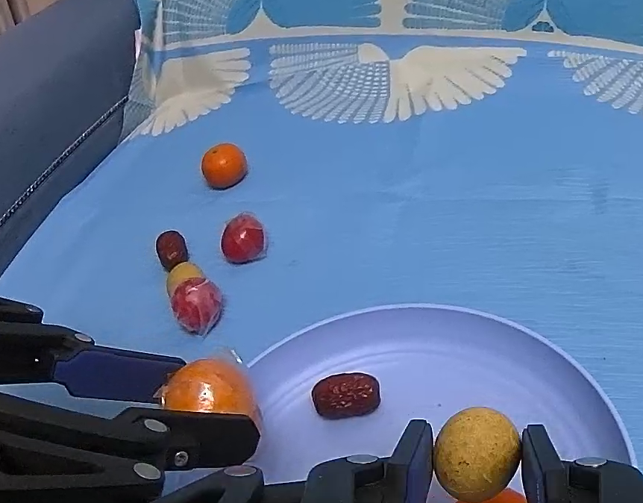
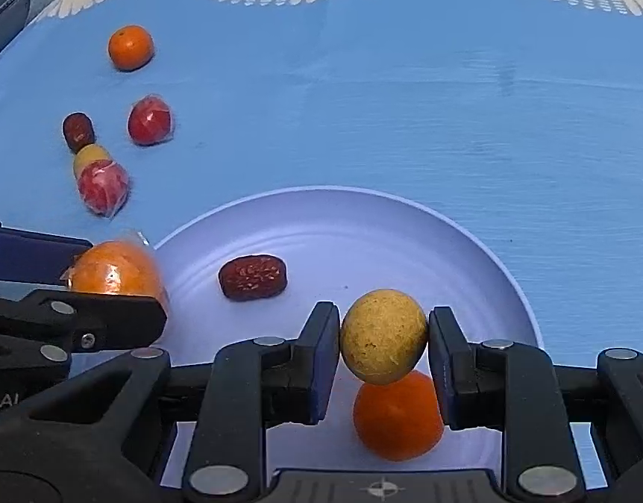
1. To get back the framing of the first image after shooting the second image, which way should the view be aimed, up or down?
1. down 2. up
2
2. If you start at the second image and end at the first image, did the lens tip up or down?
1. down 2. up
2
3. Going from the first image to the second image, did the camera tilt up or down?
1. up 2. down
2
